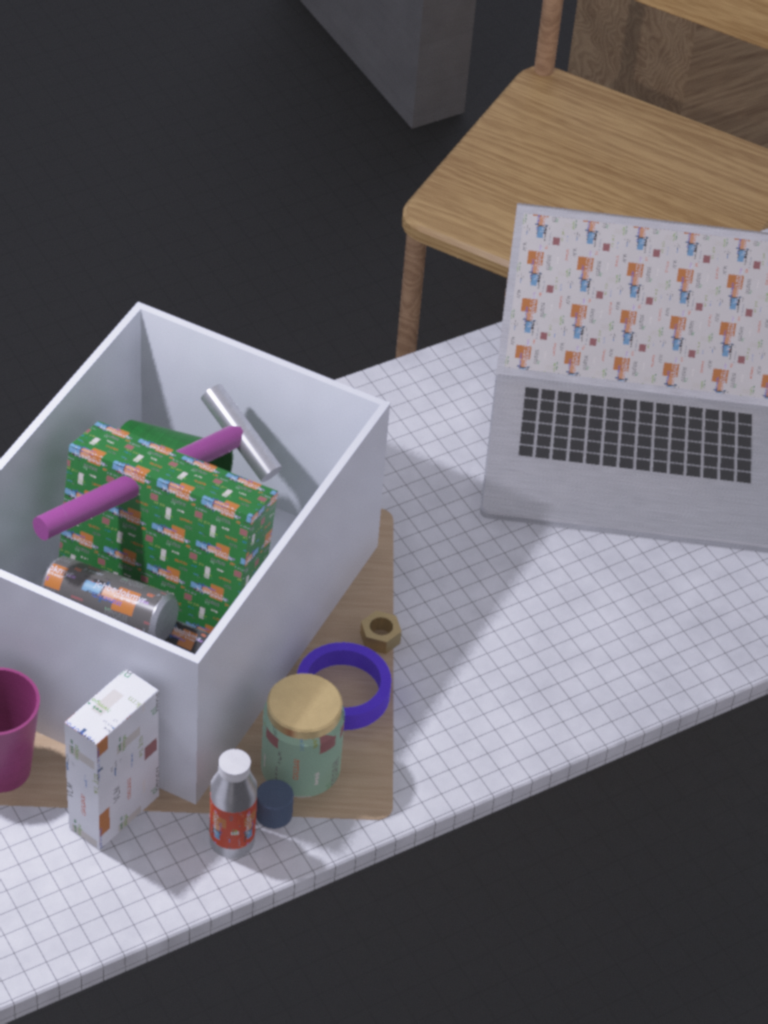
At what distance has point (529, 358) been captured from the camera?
3020 mm

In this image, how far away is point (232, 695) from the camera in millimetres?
2572

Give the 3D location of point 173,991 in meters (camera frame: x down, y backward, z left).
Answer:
(0.586, -3.193, 0.257)

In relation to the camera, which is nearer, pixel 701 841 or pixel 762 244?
pixel 762 244

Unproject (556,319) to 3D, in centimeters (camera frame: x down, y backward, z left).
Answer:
(-22.1, -300.0, -19.8)

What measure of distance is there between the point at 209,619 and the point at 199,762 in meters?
0.17

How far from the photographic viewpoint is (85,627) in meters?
2.48

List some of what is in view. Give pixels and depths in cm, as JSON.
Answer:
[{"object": "can", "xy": [113, 596], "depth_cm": 260.0}, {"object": "bottle", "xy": [233, 806], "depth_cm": 249.6}]

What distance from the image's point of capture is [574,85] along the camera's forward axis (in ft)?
12.21

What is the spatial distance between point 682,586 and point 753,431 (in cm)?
25.2

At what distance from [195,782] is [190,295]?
5.248ft

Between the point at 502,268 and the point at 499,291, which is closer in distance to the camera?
the point at 502,268

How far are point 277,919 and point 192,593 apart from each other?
75.3 centimetres

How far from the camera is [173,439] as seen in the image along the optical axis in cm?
273.1

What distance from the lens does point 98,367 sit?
2.72 meters

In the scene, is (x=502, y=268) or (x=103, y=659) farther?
(x=502, y=268)

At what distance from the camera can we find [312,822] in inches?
102.10

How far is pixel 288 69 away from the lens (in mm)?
4451
